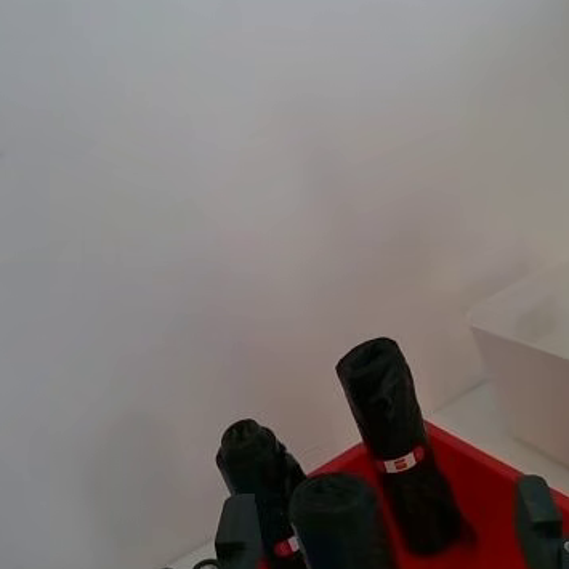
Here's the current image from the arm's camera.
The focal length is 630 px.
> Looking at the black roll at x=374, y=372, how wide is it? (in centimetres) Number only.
3.8
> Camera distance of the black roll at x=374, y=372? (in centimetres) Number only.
39.5
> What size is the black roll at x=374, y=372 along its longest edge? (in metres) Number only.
0.158
